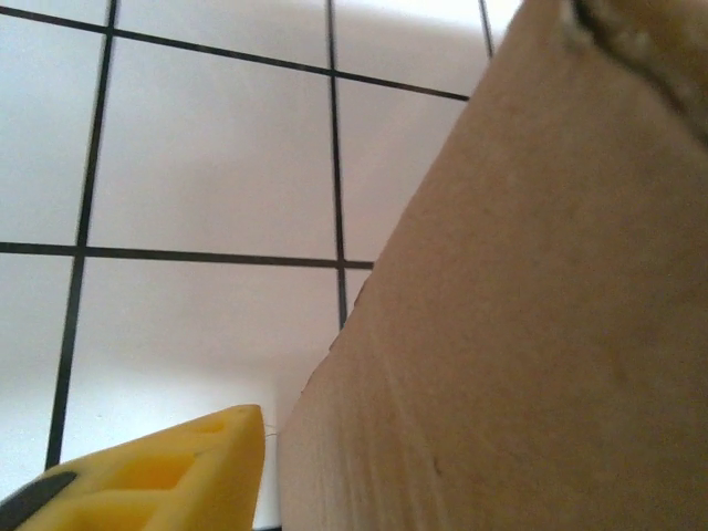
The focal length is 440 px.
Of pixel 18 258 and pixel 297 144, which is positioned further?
pixel 297 144

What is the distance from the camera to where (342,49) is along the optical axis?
22.5cm

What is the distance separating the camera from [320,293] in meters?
0.18

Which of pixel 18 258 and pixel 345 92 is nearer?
pixel 18 258

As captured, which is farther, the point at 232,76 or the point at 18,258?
the point at 232,76

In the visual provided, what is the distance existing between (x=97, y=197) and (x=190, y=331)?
0.06m

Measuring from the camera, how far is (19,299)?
0.486 ft

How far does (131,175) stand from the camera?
0.17 metres

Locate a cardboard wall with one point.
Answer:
(531, 332)

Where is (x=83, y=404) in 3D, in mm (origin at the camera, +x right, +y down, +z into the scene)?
(-90, 46, 145)

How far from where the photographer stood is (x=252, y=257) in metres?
0.18

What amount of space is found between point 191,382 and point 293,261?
0.06 meters

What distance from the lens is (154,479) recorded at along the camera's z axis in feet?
0.23

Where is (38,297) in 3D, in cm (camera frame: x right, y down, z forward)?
(-10.9, 1.0, 15.0)

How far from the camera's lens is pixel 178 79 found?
190 millimetres

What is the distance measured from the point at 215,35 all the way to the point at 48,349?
0.15 m

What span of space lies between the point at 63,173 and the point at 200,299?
0.231 ft

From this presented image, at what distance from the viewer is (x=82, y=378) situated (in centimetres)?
14.7
